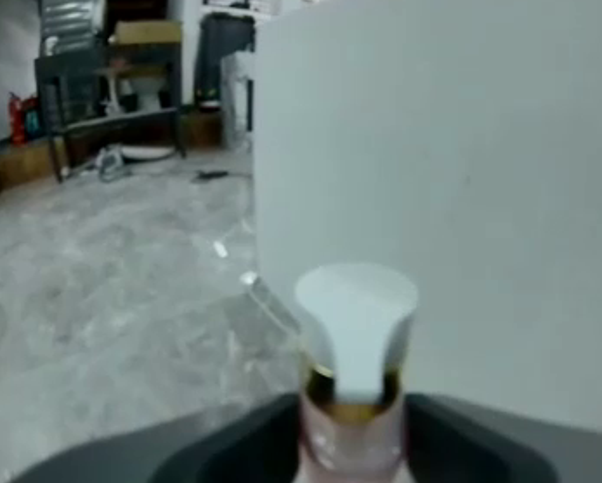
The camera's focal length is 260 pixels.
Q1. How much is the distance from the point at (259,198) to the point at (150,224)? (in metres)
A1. 0.617 metres

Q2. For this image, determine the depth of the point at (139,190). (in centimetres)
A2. 130.1 centimetres

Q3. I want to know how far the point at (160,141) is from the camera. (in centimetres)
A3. 209.1 centimetres

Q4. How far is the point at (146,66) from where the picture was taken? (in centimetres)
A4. 163.1 centimetres

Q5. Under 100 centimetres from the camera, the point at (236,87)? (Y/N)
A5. N

